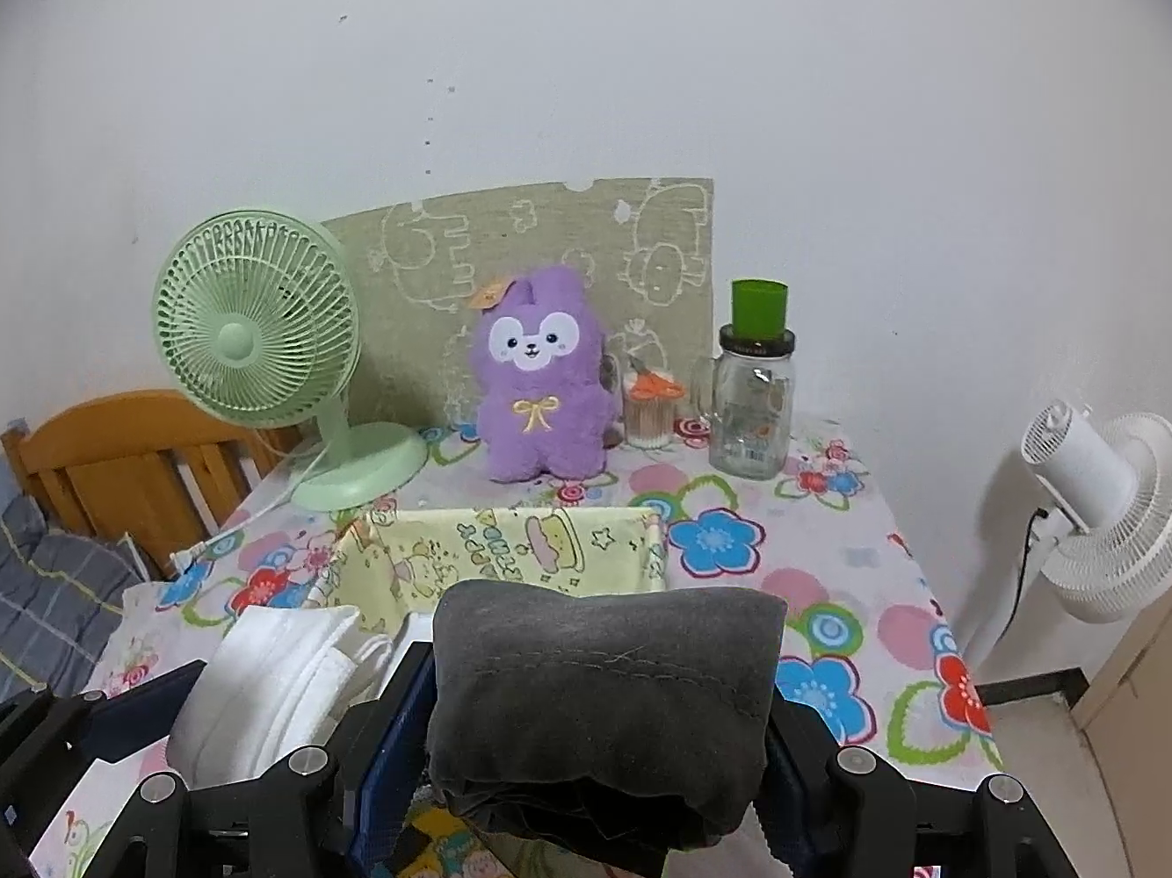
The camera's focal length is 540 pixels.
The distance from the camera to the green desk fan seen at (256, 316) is 36.7 cm.
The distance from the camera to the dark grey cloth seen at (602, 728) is 8.1 cm.
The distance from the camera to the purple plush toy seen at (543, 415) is 50.6 cm.
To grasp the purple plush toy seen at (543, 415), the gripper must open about 12.0 cm.
